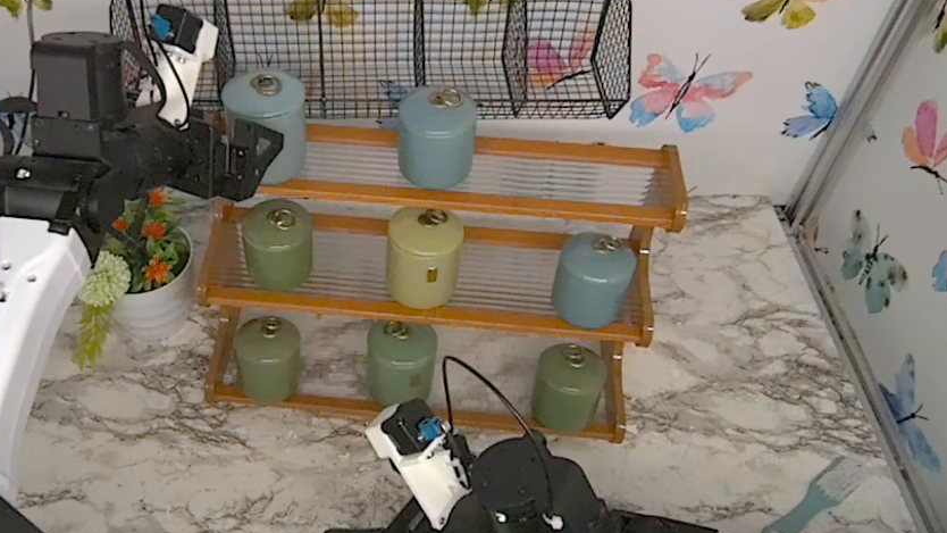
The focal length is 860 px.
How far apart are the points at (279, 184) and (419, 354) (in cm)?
25.3
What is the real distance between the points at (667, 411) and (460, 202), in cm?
40.3
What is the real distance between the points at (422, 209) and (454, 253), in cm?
5.6
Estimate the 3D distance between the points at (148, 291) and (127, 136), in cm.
36.9
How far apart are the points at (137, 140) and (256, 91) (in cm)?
17.3
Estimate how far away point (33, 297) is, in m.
0.525
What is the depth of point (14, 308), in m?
0.517
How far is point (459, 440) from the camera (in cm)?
70.9
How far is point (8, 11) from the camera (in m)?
1.023
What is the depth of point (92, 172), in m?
0.576
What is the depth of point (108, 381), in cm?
105.8
